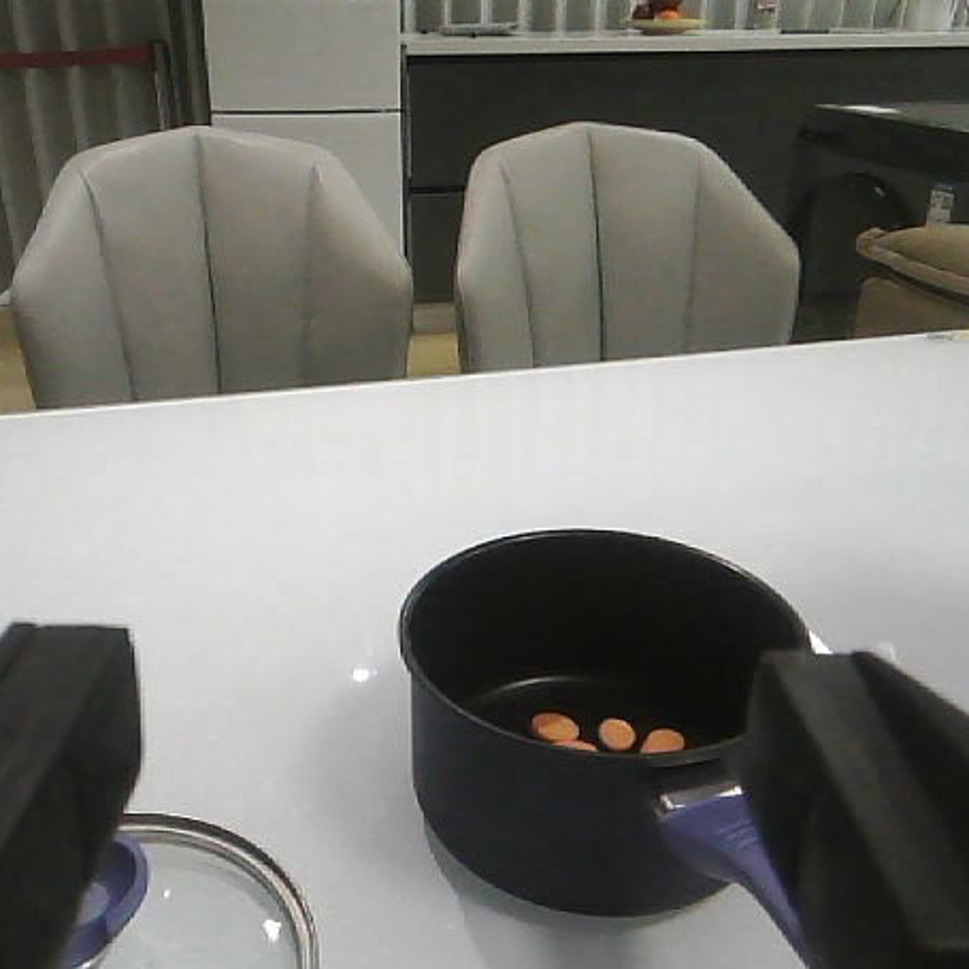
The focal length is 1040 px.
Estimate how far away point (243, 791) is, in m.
0.48
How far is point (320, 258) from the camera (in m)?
1.35
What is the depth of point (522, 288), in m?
1.39
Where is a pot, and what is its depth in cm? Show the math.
Location: (590, 627)
Edge pixels: (591, 912), (610, 534)
Size in the image = √((610 - 591)² + (912 - 534)²) = 378 px
Physical size ≈ 17.3 cm
Depth = focal length × physical size / size in the image = 1040 × 17.3 / 378 = 47.6 cm
